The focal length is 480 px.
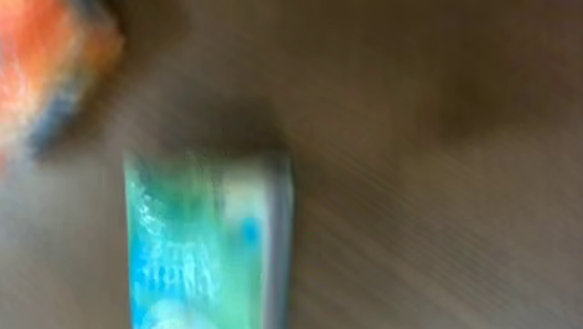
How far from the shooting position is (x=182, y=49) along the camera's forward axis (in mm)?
164

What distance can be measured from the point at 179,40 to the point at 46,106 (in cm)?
5.3

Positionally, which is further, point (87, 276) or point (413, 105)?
point (87, 276)

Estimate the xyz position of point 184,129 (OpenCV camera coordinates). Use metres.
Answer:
(-0.039, -0.012, 0.168)

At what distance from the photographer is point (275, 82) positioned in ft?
0.515

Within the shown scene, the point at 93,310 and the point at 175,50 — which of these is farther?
the point at 93,310

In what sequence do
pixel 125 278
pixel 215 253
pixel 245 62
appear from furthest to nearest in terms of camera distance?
pixel 125 278
pixel 245 62
pixel 215 253

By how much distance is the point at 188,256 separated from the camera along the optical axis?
138 mm

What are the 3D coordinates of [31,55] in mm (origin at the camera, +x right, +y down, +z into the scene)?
(-85, -36, 149)

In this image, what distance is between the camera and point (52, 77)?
152mm

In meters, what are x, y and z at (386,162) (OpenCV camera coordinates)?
(0.028, 0.000, 0.150)

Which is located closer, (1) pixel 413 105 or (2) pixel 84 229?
(1) pixel 413 105

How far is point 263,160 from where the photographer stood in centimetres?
16.1

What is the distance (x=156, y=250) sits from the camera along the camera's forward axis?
5.58 inches

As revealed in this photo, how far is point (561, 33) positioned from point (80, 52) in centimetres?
13.9

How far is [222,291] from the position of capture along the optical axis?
136 millimetres

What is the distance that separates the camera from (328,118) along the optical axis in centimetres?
15.3

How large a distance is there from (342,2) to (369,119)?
0.036 meters

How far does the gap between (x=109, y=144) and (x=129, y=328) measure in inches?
2.98

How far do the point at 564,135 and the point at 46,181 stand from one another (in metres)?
0.182

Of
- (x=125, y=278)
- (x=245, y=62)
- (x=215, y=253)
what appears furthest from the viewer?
(x=125, y=278)

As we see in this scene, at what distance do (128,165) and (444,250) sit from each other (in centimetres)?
11.4

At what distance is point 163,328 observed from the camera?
0.474 ft
